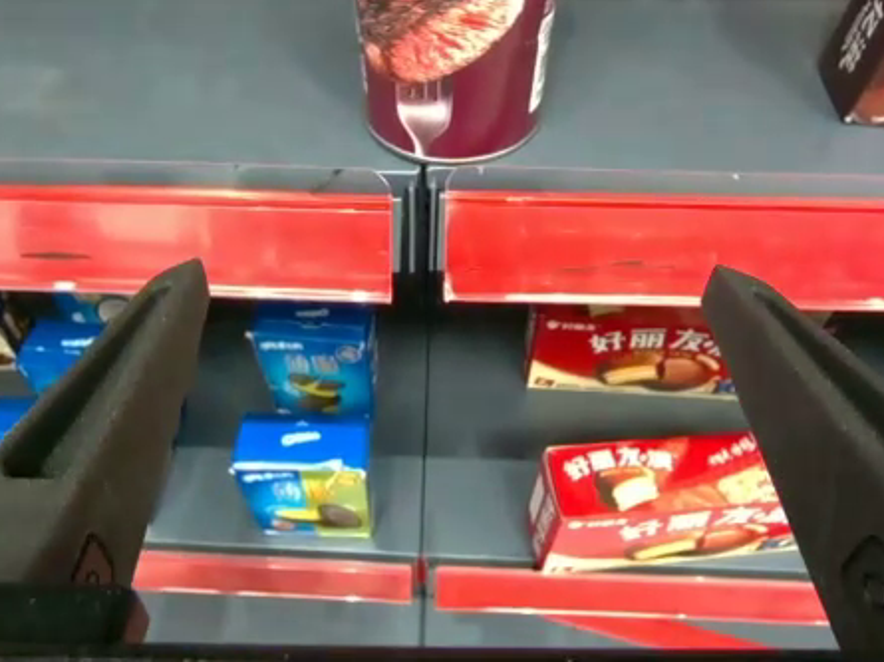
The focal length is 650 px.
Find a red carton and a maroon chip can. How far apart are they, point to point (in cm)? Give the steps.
Red carton: at (658, 499), depth ≈ 45.7 cm
Maroon chip can: at (453, 2), depth ≈ 19.0 cm
Gap in the image plane ≈ 28.0 cm
Depth gap = 45.7 − 19.0 = 26.7 cm
Distance = √(gap in the image plane² + depth gap²) = √(28.0² + 26.7²) = 38.7 cm
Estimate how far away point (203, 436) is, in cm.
60.9
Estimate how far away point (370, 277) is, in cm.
24.0
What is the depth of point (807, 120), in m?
0.24
